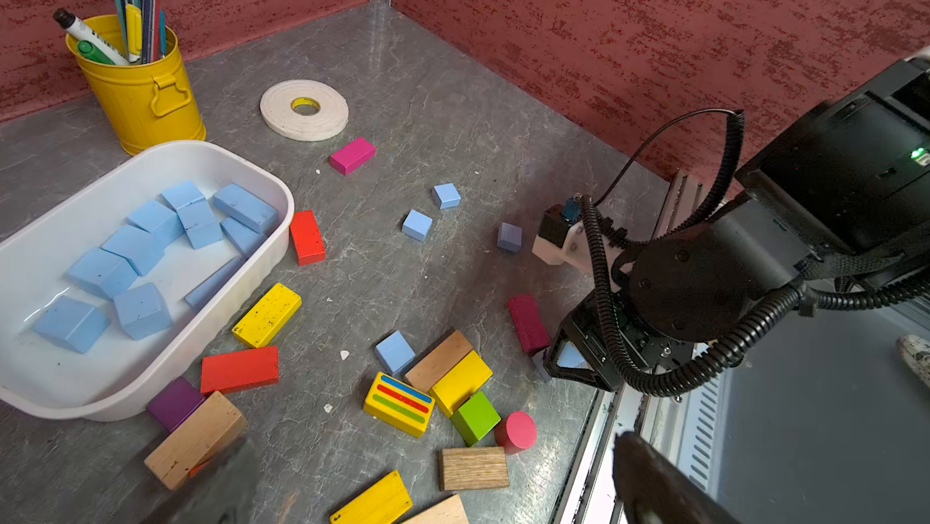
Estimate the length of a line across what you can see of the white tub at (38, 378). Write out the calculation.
True span ≈ 17.5 cm
Opposite edges: (63, 202), (178, 375)
Span in the image = √((178 - 63)² + (375 - 202)²) = 208 px
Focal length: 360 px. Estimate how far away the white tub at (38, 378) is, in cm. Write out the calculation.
Depth = focal length · true span / span in the image = 360 · 17.5 / 208 = 30.3 cm
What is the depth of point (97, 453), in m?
0.276
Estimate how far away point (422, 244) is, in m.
0.456
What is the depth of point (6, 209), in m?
0.362
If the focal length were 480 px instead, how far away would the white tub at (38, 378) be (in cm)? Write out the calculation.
Depth = focal length · true span / span in the image = 480 · 17.5 / 208 = 40.4 cm
